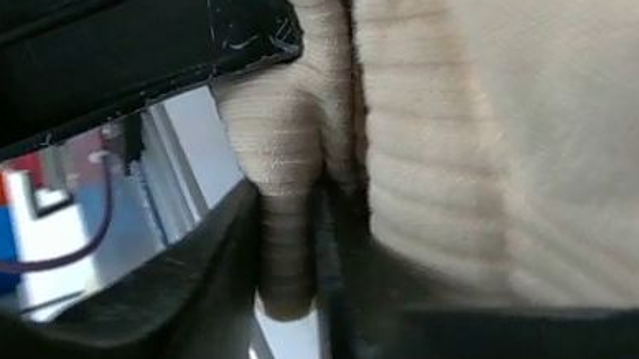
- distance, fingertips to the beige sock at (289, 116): 25mm
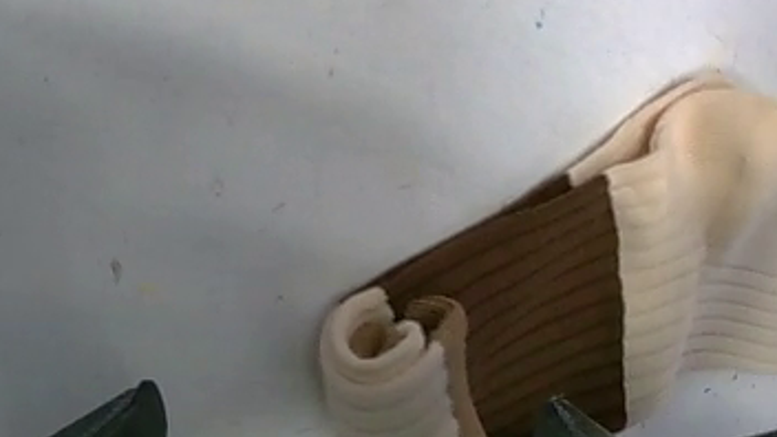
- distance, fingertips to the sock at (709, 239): 138mm
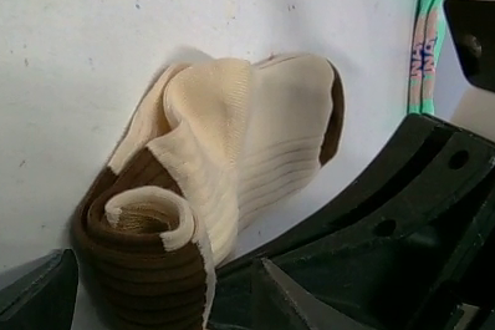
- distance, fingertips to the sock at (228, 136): 73mm
